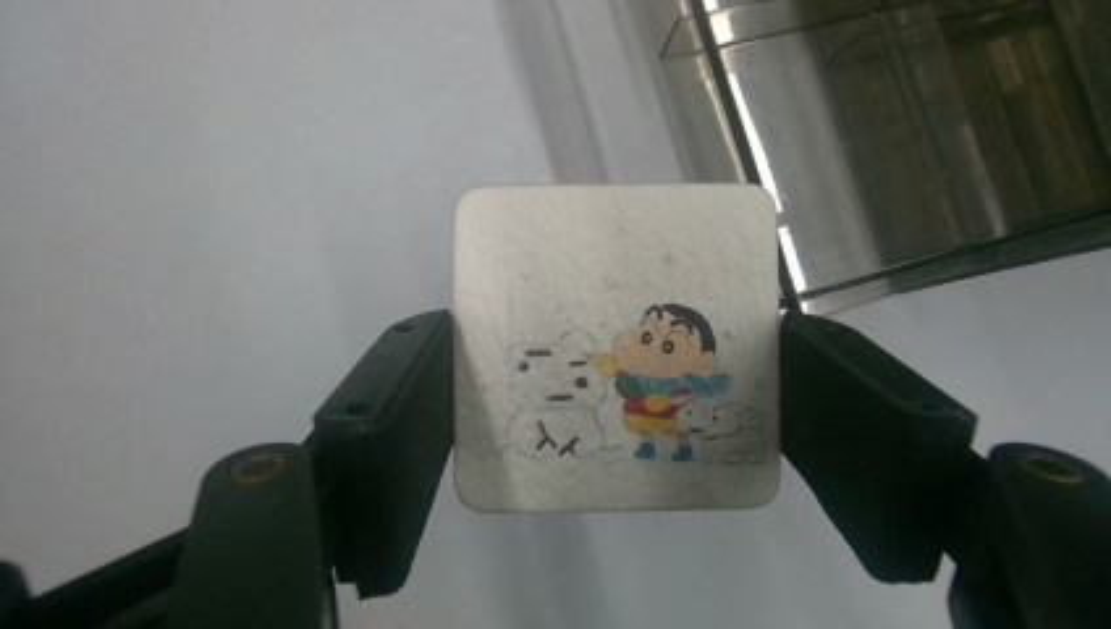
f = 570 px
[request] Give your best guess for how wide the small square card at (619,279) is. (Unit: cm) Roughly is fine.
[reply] Roughly 5 cm.
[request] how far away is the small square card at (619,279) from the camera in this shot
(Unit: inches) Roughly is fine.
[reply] Roughly 3 in.
